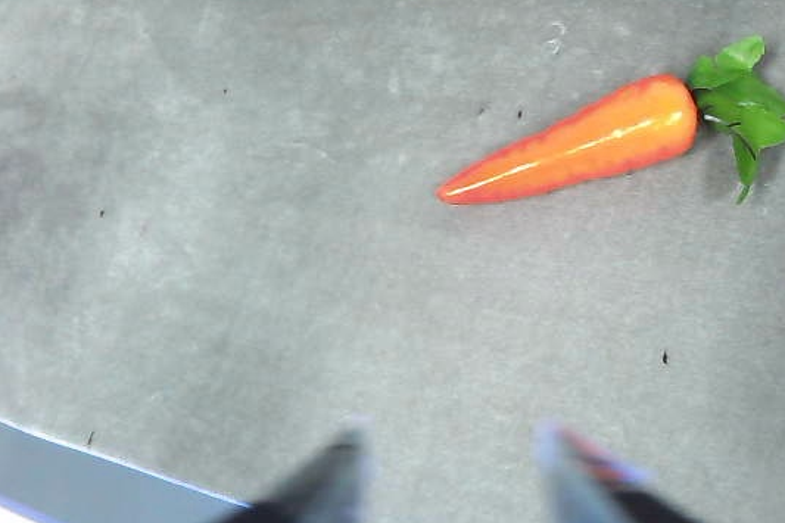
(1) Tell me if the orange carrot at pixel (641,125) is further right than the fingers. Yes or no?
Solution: Yes.
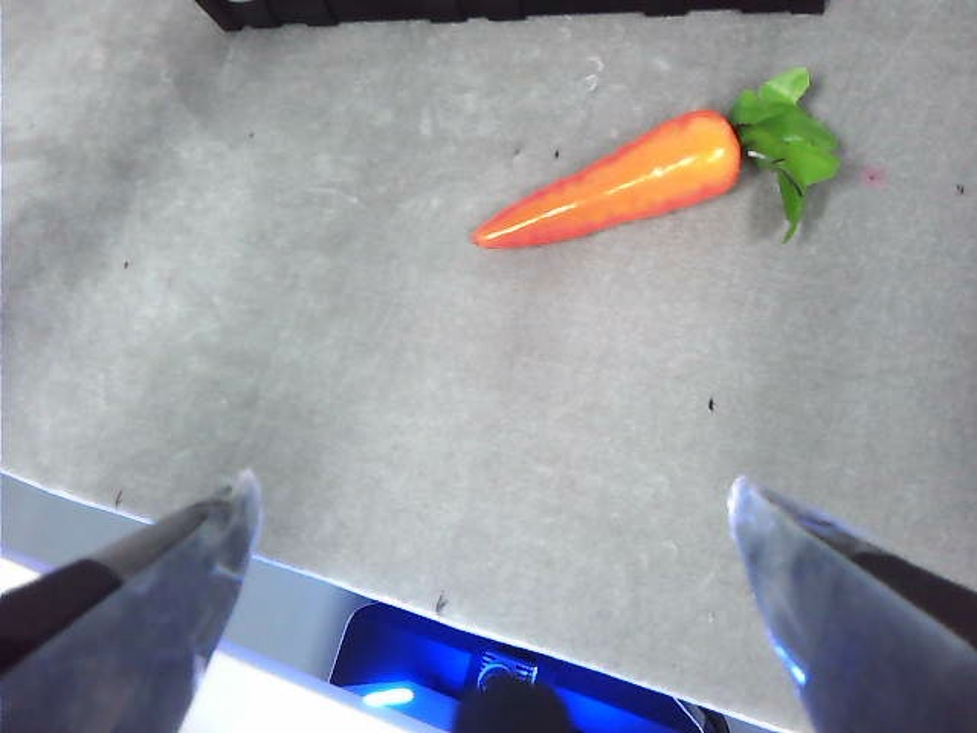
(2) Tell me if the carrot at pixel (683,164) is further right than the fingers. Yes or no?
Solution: Yes.
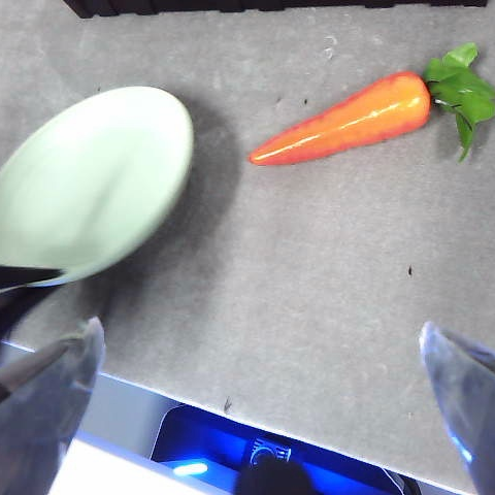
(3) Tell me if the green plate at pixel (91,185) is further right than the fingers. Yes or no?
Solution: No.
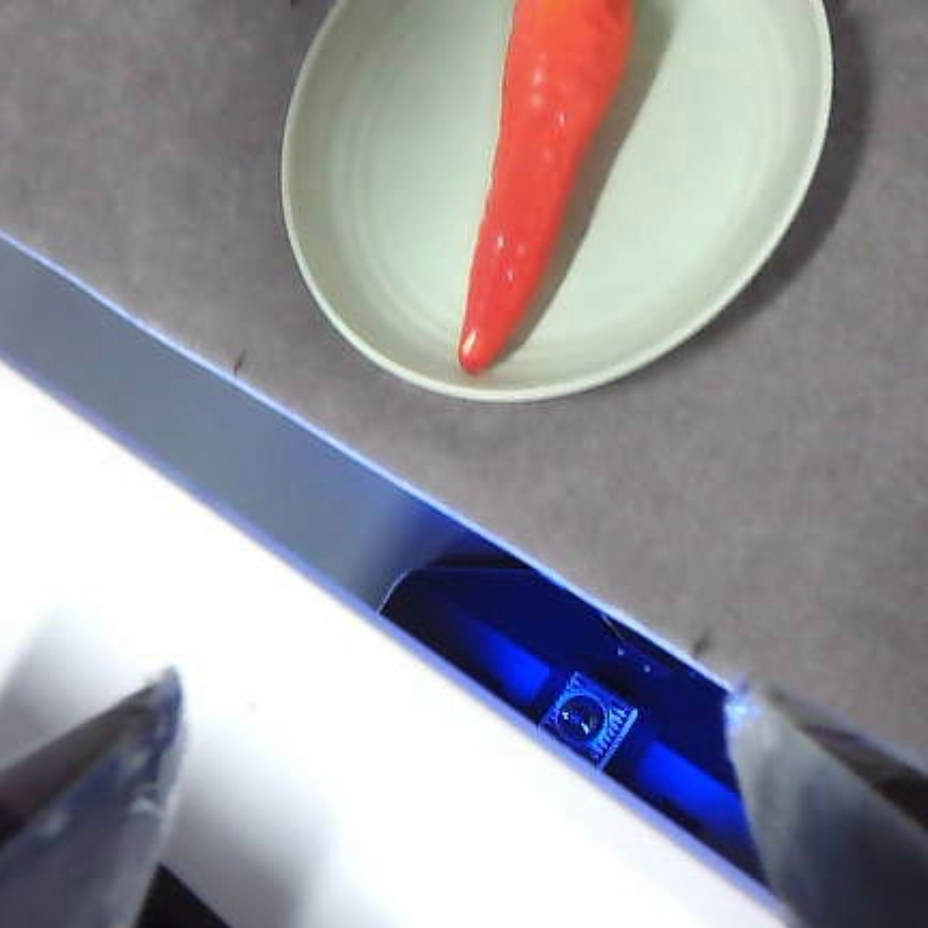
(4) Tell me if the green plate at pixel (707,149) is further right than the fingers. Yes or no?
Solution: Yes.
